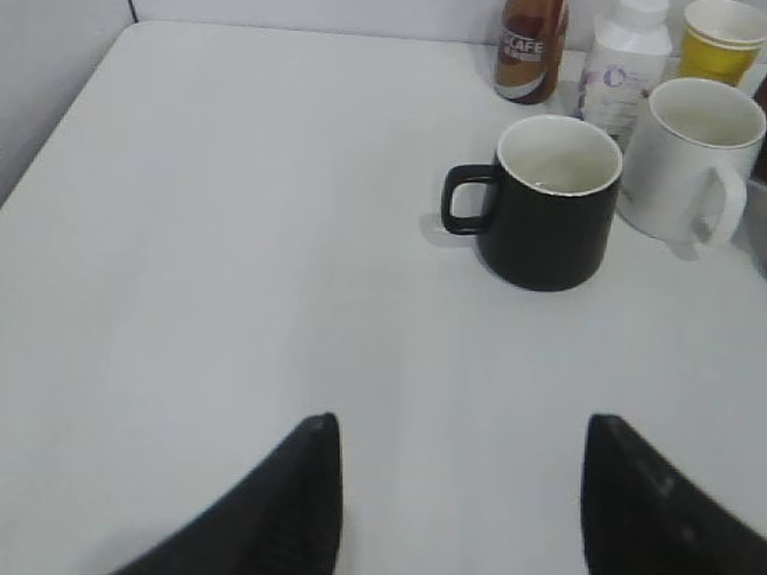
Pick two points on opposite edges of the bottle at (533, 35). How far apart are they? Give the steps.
Actual size ~ 5.1 cm
Opposite edges: (503, 32), (564, 40)
Size in pixels = sqrt((564 - 503)**2 + (40 - 32)**2) = 62 px
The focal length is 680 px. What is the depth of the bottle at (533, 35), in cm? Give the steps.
Distance = focal length * actual size / size in pixels = 680 * 5.1 / 62 = 55.9 cm
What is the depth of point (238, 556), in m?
0.075
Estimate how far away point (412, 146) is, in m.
0.563
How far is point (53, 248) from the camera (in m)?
0.455
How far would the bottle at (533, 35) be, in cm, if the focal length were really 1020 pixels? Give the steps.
Distance = focal length * actual size / size in pixels = 1020 * 5.1 / 62 = 83.9 cm
